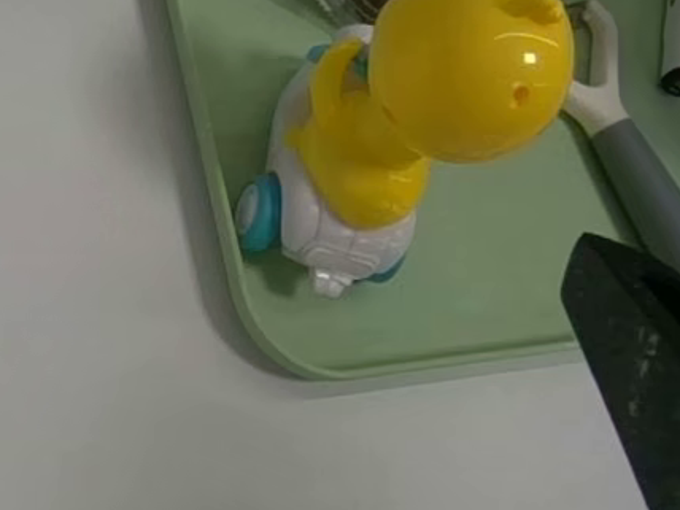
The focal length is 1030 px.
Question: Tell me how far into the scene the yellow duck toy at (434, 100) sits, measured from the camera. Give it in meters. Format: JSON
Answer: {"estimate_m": 0.285}

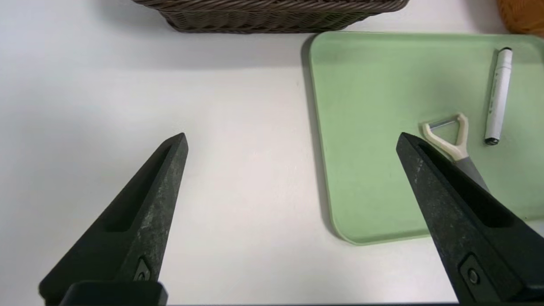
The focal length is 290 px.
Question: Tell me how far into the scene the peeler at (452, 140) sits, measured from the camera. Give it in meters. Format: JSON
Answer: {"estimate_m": 0.380}

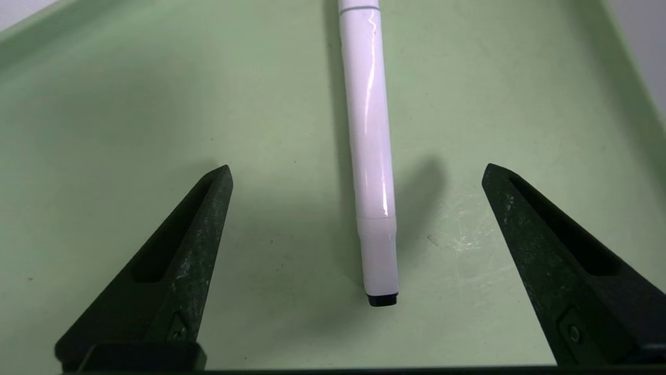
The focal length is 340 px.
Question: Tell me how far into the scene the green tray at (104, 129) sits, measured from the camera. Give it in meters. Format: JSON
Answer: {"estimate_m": 0.135}

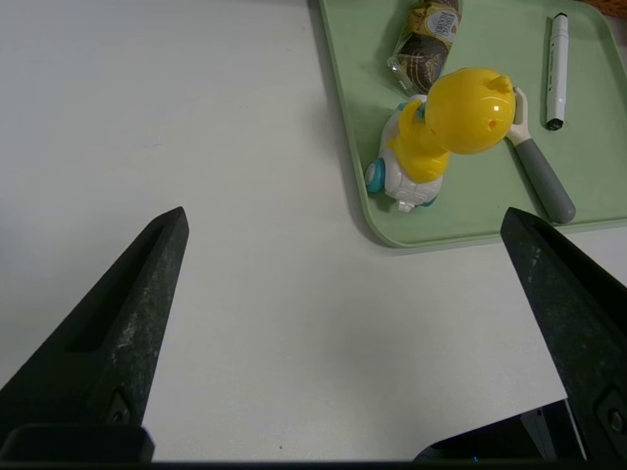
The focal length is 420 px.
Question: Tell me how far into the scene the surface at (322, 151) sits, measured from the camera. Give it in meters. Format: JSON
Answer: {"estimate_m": 0.333}

